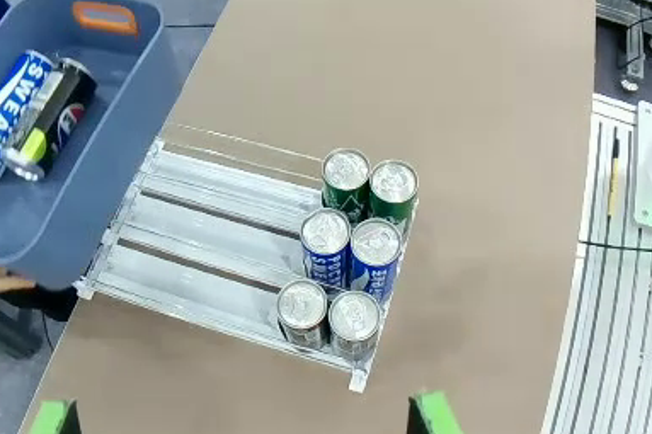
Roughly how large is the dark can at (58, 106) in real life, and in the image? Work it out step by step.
Real span ≈ 14.0 cm
Edges: (16, 175), (84, 66)
Span in the image = √((84 - 16)² + (175 - 66)²) = 128 px
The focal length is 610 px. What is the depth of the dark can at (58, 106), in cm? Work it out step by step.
Depth = focal length · real span / span in the image = 610 · 14.0 / 128 = 66.7 cm
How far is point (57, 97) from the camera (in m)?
0.630
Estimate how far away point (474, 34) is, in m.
0.874
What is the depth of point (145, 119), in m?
0.640
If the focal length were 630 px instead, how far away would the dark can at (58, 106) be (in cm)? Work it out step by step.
Depth = focal length · real span / span in the image = 630 · 14.0 / 128 = 68.9 cm
